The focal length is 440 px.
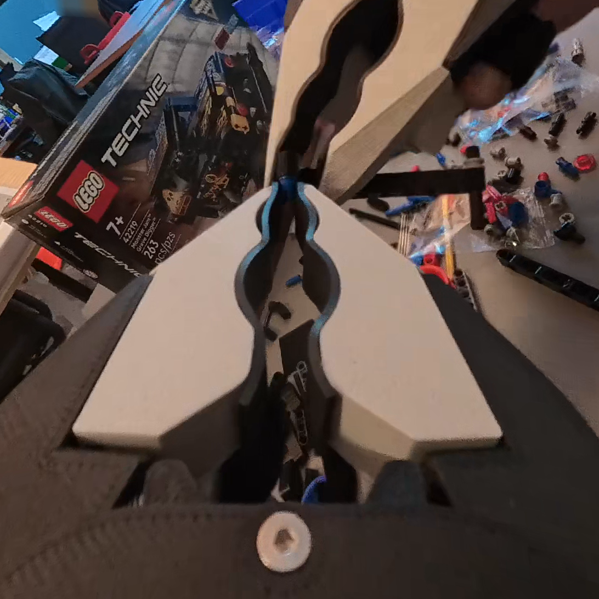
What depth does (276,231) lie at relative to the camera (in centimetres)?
12.5

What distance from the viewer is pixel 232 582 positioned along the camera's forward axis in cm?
5.1

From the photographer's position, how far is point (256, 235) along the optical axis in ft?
0.35

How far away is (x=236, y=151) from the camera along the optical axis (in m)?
0.36

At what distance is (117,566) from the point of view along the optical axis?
5.2cm

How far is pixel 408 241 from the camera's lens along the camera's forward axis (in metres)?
0.31

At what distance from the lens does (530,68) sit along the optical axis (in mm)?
147

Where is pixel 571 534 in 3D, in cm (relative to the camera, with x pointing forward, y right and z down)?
(5.9, 3.2, 2.7)

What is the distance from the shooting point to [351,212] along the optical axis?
368 mm

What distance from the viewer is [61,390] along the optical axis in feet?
0.24

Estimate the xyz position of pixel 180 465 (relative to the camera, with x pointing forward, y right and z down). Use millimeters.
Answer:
(63, -16, 21)
